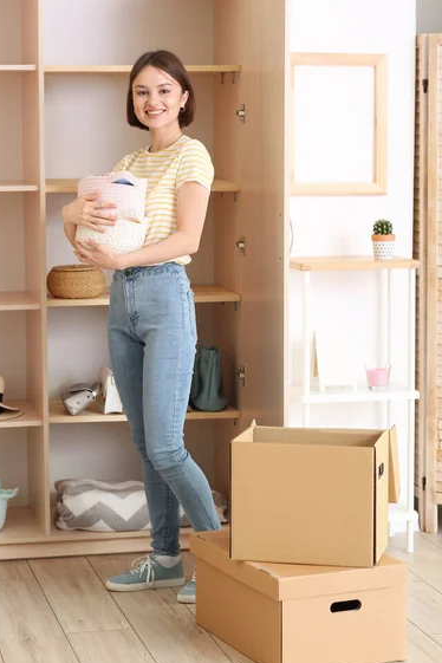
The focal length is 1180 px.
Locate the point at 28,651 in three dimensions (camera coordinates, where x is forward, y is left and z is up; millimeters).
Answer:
(3035, 495, -825)

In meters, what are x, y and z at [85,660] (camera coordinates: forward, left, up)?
(2.97, 0.34, -0.83)

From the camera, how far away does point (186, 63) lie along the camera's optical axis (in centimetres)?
428

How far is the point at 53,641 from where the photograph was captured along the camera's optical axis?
3111 millimetres

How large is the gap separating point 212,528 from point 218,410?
0.78 meters

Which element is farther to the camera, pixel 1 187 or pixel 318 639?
pixel 1 187

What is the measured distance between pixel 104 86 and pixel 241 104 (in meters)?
0.59

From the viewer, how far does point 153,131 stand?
10.8ft

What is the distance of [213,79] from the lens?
4.26m

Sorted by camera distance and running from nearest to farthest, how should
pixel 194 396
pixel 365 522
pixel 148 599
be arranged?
pixel 365 522 → pixel 148 599 → pixel 194 396

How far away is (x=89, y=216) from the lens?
318 centimetres

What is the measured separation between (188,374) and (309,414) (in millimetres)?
715

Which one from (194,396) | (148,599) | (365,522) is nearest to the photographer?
(365,522)

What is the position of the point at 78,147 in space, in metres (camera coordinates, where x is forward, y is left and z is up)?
(4.19, 0.51, 0.66)

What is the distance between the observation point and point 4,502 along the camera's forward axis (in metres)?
3.90

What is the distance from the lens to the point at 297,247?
403 cm

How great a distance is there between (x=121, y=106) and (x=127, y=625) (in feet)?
6.23

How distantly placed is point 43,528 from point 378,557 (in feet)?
4.47

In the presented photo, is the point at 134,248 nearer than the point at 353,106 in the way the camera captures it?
Yes

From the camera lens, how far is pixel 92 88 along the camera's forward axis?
4.18m

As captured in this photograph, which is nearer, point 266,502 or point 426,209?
point 266,502

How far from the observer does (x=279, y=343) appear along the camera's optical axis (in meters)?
3.50

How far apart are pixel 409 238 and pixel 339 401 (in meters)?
0.70
